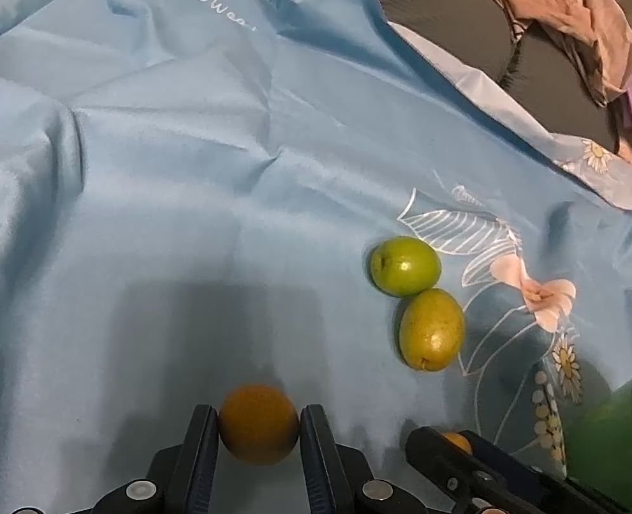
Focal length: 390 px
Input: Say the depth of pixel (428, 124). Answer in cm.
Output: 39.0 cm.
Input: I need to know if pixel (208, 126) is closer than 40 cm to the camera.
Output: Yes.
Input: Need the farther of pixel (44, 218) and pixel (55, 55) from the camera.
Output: Pixel (55, 55).
